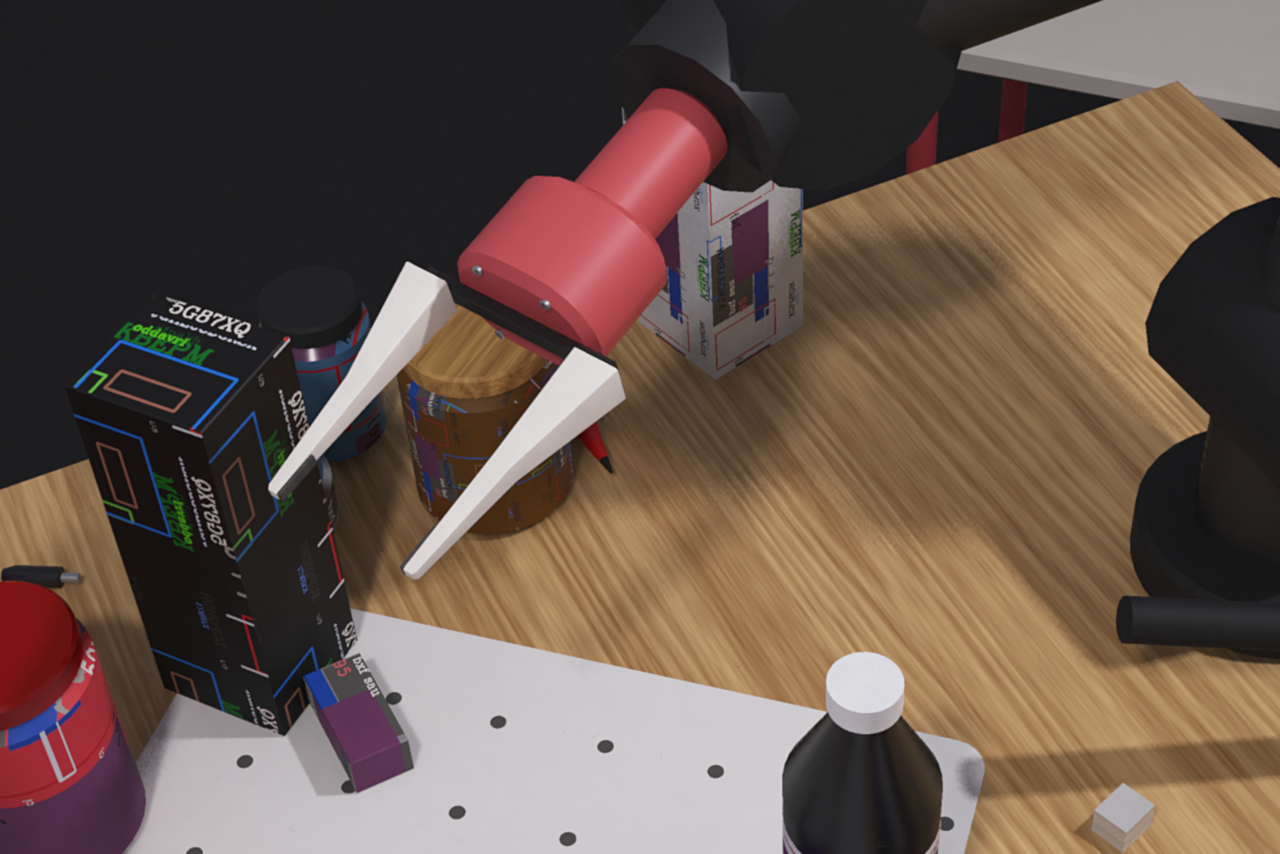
[request] Need the closer of the box seen at x=358, y=722 and the bottle seen at x=862, y=771 to the camera. Answer in JSON.
[reply] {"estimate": "bottle"}
[request] Using depth, how far is point x=941, y=264 from the bottle seen at x=862, y=771 (mm)? Answer in JSON.
[reply] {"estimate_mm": 549}
[request] What's the depth of the block seen at x=1122, y=817 in this frame (mm)? Answer in JSON.
[reply] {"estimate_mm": 1015}
[request] Can you tell how far the plug seen at x=40, y=575 is from the camera (mm)? Answer in JSON.
[reply] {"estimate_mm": 1171}
[request] Find the distance between point x=110, y=683 and the camera. (in mm) Answer in JSON.
[reply] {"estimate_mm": 1128}
[request] does point x=941, y=264 sit closer to the lens than point x=1177, y=53 does
Answer in JSON.
[reply] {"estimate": true}
[request] Please give distance of point x=1249, y=181 from the block seen at x=1122, y=817. (in mm) Answer in JSON.
[reply] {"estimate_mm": 518}
